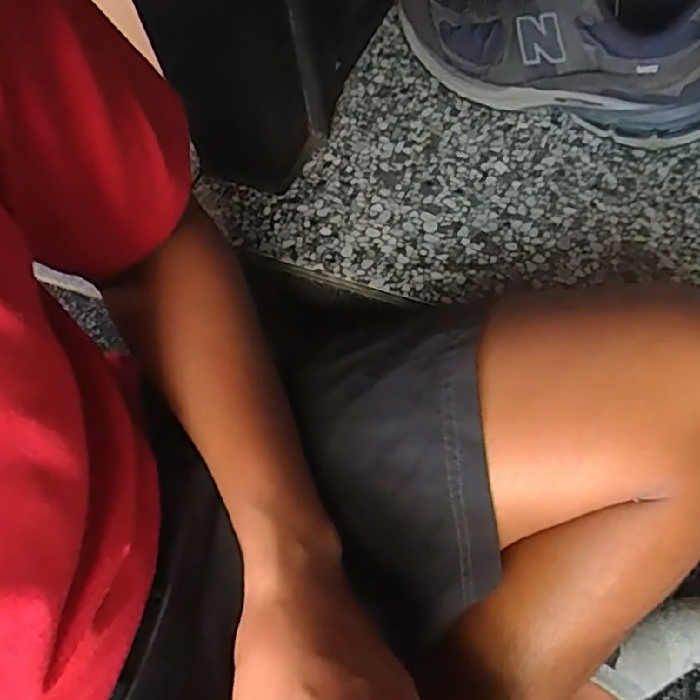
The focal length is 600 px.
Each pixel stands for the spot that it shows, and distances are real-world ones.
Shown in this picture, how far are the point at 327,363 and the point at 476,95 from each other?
299mm

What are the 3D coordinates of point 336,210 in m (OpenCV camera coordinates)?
(-0.010, -0.116, 0.497)

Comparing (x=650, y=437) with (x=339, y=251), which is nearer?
(x=650, y=437)

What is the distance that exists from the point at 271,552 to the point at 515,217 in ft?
1.03

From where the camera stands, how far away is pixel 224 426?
33.8 cm

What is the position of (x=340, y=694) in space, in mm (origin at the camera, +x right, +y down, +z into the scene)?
(-4, 154, 271)

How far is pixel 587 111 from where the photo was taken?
48.2cm

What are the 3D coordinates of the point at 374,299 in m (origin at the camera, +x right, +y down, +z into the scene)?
(0.019, -0.039, 0.462)

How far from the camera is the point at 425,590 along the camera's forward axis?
0.35 meters

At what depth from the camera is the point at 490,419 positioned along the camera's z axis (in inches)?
12.95

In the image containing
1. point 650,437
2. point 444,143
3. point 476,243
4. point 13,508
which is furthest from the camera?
point 444,143

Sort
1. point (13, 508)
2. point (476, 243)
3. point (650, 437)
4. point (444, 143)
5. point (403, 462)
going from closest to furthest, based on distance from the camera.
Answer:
point (13, 508) → point (650, 437) → point (403, 462) → point (476, 243) → point (444, 143)

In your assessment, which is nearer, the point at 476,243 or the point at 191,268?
the point at 191,268

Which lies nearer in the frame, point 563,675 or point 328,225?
point 563,675

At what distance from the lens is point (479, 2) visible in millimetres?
506

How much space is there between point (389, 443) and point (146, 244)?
17.5 centimetres

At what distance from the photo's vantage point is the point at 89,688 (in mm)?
275

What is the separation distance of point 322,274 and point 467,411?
0.18 m

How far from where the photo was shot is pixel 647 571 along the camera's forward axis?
0.32 metres

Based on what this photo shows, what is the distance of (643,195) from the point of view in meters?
0.47

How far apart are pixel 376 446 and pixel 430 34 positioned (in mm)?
393

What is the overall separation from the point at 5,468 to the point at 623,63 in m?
0.46

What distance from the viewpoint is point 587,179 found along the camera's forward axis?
0.48 m
